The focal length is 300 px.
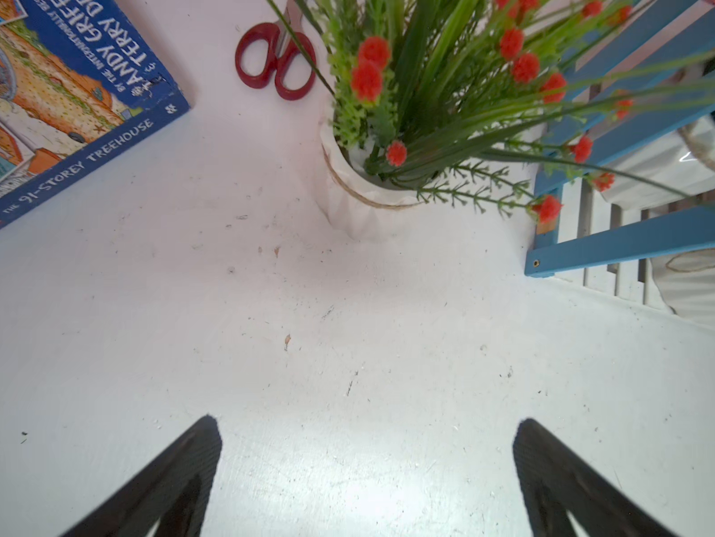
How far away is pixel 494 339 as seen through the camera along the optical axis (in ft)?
0.82

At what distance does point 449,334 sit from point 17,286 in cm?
30.4

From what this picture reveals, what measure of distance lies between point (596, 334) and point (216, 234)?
1.089 ft

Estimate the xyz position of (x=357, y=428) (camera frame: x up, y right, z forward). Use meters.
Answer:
(-0.111, 0.000, 0.223)

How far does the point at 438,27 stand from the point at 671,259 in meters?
0.27

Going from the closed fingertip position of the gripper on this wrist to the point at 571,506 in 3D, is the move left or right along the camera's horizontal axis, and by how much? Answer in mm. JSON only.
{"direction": "right", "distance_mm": 46}

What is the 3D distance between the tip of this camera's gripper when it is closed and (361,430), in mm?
142

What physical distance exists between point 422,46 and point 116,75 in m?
0.21

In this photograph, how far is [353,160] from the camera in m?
0.17

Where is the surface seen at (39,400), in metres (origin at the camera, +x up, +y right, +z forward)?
(-0.078, -0.201, 0.193)

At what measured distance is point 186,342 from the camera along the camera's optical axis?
0.694 feet

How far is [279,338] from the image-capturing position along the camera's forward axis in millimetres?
222

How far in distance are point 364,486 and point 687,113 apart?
0.973 feet

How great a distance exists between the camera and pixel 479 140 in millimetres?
117

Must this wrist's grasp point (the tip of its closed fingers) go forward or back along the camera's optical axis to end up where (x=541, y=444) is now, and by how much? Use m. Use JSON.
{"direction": "back", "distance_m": 0.018}

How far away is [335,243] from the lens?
23.8cm

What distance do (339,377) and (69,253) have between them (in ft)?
0.67

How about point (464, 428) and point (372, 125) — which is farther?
point (464, 428)

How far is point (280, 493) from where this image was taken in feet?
0.69

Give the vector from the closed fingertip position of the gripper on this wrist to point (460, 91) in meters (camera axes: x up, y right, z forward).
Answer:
(0.120, 0.043, 0.032)

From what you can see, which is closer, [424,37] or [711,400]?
[424,37]

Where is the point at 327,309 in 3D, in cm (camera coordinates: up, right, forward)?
(-2.9, -2.3, 23.1)

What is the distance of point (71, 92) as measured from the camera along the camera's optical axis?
0.20 m

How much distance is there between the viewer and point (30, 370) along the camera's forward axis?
19.5cm

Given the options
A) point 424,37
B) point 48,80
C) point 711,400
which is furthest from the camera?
point 711,400

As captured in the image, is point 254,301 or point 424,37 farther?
point 254,301

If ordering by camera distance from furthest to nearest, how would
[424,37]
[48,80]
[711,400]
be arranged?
[711,400] > [48,80] > [424,37]
